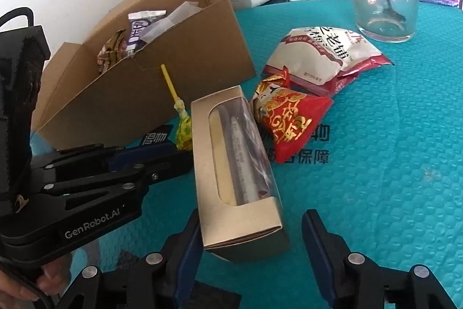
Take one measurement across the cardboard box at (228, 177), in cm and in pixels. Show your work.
True size ≈ 3.7 cm
Opposite edges: (196, 184), (270, 168)
Size in the image = √((270 − 196)² + (184 − 168)²) = 76 px
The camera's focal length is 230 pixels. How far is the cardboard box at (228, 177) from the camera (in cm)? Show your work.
Distance = focal length × true size / size in the image = 230 × 3.7 / 76 = 11.2 cm
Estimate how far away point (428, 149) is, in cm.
12.4
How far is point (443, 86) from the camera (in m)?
0.144
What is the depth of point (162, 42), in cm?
15.1
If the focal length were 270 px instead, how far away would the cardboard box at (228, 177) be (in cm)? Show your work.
Distance = focal length × true size / size in the image = 270 × 3.7 / 76 = 13.1 cm
